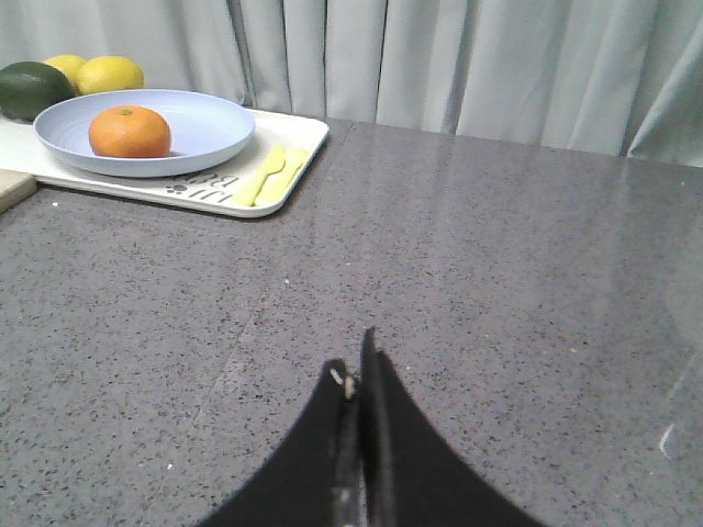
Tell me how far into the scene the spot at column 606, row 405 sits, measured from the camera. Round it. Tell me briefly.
13 inches, roughly.
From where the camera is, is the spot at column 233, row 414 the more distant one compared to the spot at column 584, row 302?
no
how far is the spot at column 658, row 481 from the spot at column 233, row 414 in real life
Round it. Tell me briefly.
approx 9 inches
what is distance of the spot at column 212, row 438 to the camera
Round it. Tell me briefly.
About 12 inches from the camera.
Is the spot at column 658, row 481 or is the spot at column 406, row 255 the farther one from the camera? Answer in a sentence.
The spot at column 406, row 255 lies farther out.
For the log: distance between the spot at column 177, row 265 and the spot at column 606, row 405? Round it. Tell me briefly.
Close to 12 inches.
